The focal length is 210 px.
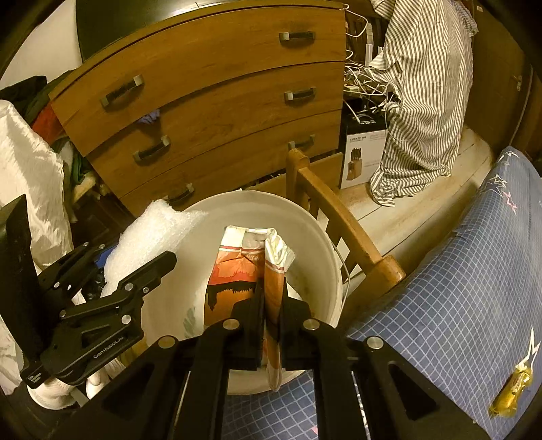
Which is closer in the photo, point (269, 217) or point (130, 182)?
point (269, 217)

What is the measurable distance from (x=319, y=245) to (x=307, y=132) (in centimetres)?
51.4

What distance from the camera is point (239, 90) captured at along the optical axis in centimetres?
41.9

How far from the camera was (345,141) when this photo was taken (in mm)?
699

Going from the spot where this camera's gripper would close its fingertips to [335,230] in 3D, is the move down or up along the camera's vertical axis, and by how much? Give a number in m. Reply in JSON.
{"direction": "up", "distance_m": 0.040}

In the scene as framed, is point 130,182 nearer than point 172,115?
No

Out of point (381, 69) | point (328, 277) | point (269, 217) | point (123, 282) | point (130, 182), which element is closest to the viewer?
point (123, 282)

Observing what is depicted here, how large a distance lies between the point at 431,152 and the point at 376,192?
427mm

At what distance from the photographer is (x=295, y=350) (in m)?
0.07

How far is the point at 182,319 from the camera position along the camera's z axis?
11.15 inches

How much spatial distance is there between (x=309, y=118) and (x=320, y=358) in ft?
2.16

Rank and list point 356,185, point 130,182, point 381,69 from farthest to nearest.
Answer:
1. point 356,185
2. point 381,69
3. point 130,182

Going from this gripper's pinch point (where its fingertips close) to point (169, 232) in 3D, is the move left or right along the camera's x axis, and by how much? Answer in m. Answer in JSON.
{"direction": "left", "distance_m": 0.079}

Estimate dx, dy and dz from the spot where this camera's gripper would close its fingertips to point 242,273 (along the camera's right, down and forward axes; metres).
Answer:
(-0.016, -0.014, -0.016)

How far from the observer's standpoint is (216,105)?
425mm

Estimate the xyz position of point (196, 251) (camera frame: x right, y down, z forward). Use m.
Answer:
(-0.114, 0.029, 0.310)

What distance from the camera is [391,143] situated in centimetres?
73.1

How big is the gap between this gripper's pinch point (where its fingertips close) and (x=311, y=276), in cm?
13.5

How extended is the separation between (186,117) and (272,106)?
23.1 cm

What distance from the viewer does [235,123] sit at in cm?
49.2

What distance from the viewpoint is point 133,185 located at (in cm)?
47.7

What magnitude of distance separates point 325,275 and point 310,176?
148 millimetres

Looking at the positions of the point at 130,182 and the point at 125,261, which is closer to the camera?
the point at 125,261

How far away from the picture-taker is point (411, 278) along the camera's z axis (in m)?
0.24

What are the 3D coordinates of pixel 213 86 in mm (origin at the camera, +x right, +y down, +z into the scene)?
(-130, -337, 383)

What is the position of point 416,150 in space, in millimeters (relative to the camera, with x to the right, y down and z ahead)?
(698, -393, 762)

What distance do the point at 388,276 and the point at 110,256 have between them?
26.7 cm
